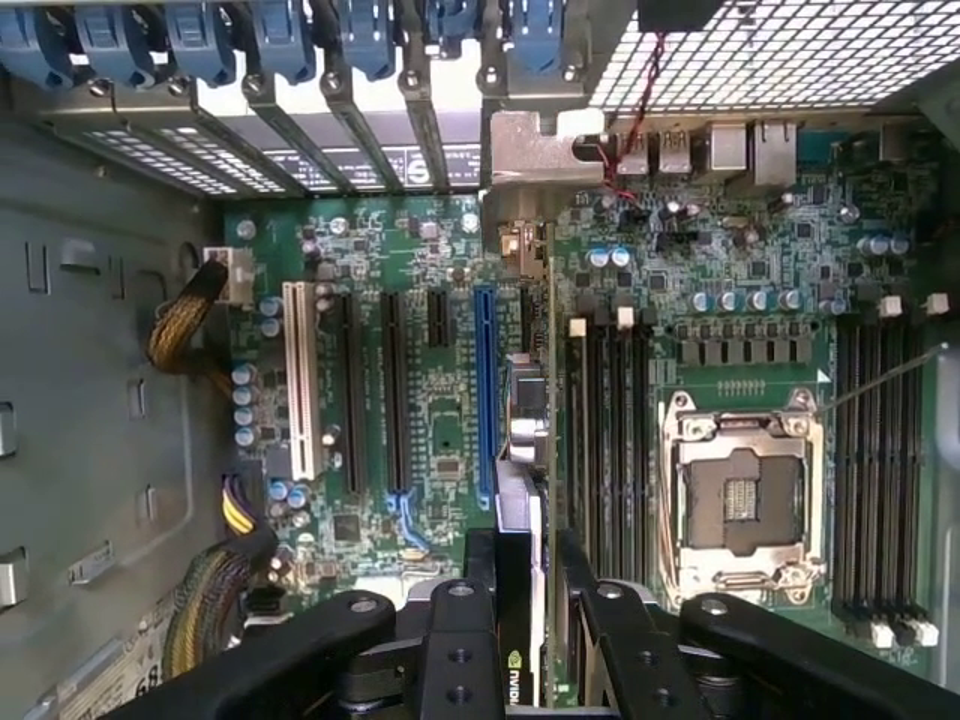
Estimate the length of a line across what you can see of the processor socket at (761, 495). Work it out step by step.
Physical size ≈ 7.5 cm
Opposite edges: (660, 497), (822, 495)
Size in pixels = sqrt((822 - 660)^2 + (497 - 495)^2) = 162 px
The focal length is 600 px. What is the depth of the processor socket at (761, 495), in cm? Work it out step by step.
Depth = focal length * physical size / size in pixels = 600 * 7.5 / 162 = 27.8 cm
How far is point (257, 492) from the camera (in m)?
0.258
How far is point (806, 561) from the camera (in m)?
0.272
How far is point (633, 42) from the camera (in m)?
0.166
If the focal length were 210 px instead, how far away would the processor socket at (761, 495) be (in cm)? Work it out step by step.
Depth = focal length * physical size / size in pixels = 210 * 7.5 / 162 = 9.7 cm
